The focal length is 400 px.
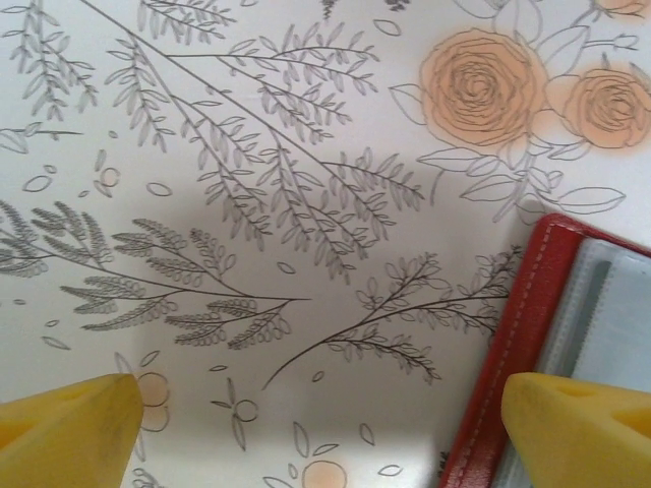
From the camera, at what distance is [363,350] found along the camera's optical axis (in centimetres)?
11.9

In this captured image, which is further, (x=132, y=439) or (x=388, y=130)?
(x=388, y=130)

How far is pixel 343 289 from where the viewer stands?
121 millimetres

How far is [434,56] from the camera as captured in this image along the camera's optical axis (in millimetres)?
127

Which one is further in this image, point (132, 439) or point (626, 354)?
point (626, 354)

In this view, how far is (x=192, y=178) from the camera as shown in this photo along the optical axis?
12.5cm

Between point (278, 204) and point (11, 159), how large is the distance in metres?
0.088

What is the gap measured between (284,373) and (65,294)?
0.238 ft

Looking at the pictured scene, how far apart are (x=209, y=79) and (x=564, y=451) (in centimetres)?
13.7

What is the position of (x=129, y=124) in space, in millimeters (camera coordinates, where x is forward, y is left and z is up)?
(127, 64, 39)

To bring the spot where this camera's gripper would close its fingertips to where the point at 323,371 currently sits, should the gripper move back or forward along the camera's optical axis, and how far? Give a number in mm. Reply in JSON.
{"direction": "forward", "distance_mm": 25}

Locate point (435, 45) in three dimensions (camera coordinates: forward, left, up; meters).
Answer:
(0.127, -0.035, 0.065)

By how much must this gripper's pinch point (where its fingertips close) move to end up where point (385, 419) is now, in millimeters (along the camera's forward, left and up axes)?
(23, -15, -18)

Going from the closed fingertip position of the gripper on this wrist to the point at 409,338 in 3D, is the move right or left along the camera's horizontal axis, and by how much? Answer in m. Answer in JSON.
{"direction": "right", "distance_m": 0.022}

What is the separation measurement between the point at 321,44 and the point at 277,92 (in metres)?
0.022

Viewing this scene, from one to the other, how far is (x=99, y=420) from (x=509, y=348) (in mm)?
105

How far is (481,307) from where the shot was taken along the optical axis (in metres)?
0.120

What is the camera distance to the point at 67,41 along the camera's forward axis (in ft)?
0.427

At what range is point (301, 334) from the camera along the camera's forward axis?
0.120m

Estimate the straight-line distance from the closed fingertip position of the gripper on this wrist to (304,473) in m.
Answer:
0.041

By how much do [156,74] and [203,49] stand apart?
0.058 ft

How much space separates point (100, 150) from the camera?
0.415 feet

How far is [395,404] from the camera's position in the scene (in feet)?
0.386

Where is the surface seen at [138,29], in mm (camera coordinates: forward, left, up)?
(130, 63, 71)

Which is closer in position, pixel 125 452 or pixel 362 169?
pixel 125 452
